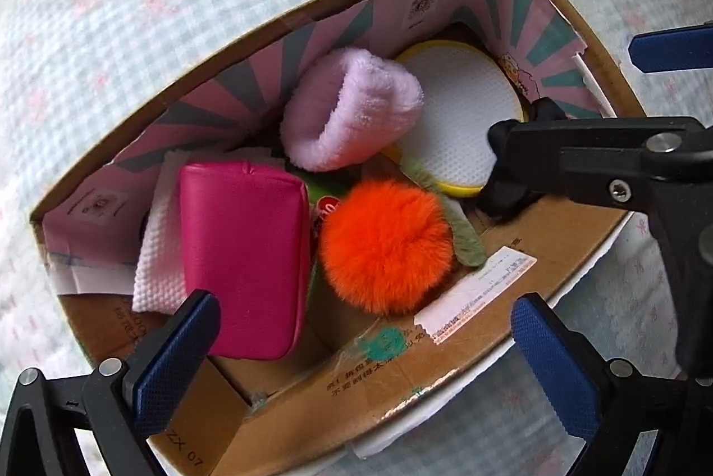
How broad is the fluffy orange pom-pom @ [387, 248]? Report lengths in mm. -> 66
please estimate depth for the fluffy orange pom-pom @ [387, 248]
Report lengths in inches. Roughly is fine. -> 7
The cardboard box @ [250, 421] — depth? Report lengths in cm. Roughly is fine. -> 17
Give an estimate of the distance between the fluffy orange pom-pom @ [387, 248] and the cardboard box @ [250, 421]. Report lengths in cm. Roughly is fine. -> 14
